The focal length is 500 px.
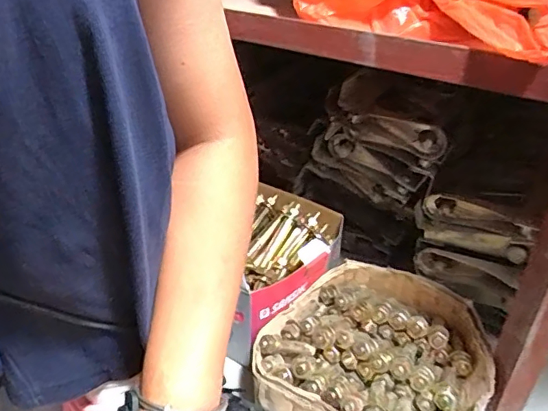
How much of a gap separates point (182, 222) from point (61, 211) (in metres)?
0.085

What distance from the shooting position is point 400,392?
0.478m

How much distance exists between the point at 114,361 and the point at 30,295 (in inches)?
3.57

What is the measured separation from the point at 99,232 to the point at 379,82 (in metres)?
0.401

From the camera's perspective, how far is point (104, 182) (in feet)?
0.782

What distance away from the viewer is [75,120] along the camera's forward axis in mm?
206

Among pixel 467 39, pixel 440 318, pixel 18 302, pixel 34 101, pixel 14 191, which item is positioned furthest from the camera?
pixel 440 318

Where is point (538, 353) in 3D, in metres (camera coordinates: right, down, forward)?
(0.224, 0.125, 0.451)

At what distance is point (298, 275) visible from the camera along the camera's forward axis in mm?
529

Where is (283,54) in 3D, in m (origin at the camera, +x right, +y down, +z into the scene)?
(0.012, -0.201, 0.658)

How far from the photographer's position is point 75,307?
29.3 cm

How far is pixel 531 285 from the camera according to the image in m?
0.426

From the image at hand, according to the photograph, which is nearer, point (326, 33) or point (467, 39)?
point (467, 39)

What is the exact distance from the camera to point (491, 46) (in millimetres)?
367

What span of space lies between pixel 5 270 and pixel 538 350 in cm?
42.0

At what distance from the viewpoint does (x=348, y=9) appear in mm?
435

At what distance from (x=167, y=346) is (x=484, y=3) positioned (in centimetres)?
34.5

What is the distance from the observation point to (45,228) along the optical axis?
0.775 ft

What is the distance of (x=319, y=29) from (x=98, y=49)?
0.293m

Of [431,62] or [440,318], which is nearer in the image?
[431,62]

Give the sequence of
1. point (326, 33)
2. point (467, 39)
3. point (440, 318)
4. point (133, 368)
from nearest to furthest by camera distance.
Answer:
point (133, 368) → point (467, 39) → point (326, 33) → point (440, 318)

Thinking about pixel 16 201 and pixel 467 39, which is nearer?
pixel 16 201

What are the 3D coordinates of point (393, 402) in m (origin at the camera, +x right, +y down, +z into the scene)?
(0.104, 0.172, 0.460)
